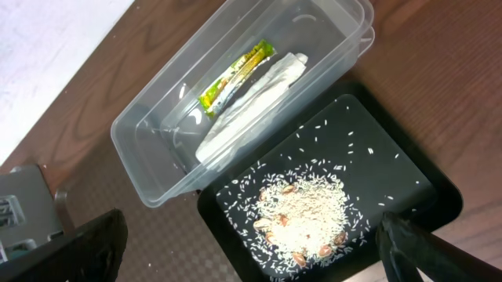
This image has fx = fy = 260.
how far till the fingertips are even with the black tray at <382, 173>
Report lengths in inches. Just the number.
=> 7.6
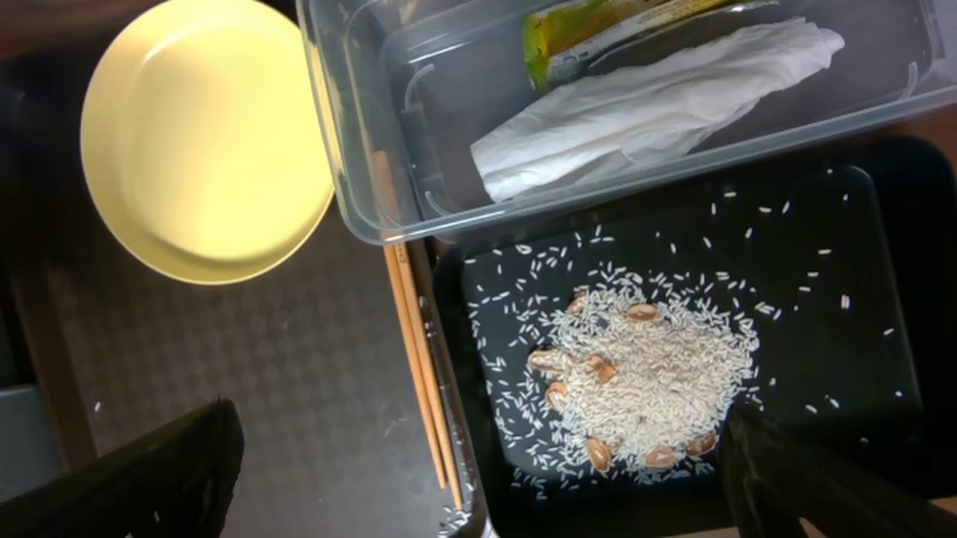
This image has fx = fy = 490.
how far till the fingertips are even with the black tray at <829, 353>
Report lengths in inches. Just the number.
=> 6.6
